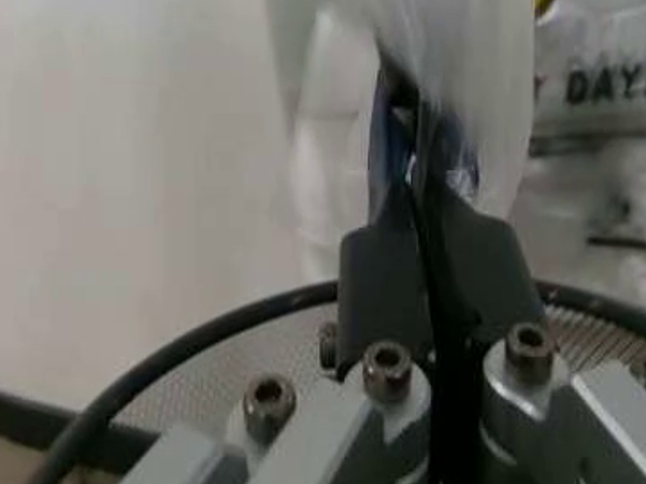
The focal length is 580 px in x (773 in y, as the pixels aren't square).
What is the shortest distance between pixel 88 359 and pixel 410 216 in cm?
66.5

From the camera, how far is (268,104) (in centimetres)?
51.8

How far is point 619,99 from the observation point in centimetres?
33.5

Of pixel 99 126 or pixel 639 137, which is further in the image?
pixel 99 126

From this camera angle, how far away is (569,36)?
0.347 m

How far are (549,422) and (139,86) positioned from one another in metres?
0.568

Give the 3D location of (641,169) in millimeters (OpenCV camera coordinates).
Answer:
(190, -32, 333)

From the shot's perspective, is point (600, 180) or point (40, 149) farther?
point (40, 149)

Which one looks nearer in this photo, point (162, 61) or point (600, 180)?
point (600, 180)

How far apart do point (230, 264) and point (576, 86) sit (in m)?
0.347

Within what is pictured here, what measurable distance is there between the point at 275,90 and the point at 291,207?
0.260 ft

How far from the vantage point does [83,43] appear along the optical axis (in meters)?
0.618

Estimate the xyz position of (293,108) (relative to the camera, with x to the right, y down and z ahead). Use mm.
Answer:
(-23, -82, 470)

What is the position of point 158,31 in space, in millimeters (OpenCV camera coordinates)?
(-158, -154, 565)

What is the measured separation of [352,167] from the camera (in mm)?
451

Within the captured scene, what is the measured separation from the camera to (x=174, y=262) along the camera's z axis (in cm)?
61.3

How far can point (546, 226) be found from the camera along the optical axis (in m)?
0.372

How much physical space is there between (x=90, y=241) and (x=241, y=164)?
0.761ft

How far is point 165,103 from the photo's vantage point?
1.892 ft

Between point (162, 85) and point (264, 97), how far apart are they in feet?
0.398

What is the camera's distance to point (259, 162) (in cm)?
53.5

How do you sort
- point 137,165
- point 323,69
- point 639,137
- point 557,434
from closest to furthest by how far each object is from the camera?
point 557,434
point 639,137
point 323,69
point 137,165

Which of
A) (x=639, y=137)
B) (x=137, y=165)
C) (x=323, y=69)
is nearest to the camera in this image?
(x=639, y=137)
